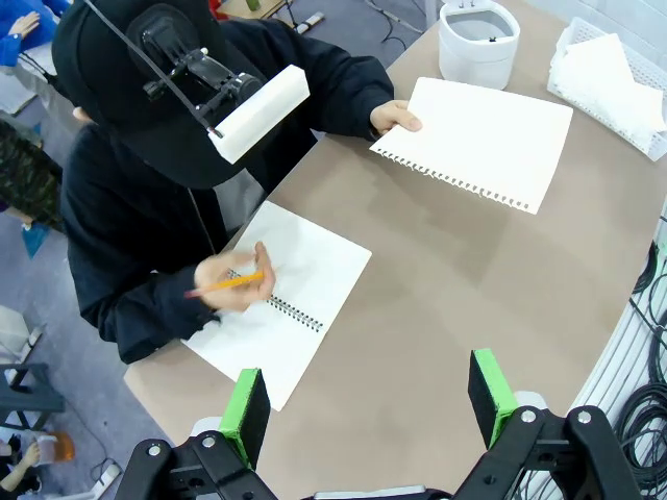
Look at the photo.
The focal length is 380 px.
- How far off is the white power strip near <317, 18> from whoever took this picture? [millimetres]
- Approximately 1925 millimeters.
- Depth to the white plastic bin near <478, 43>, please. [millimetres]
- Approximately 502 millimeters.
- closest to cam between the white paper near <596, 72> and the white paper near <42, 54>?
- The white paper near <596, 72>.
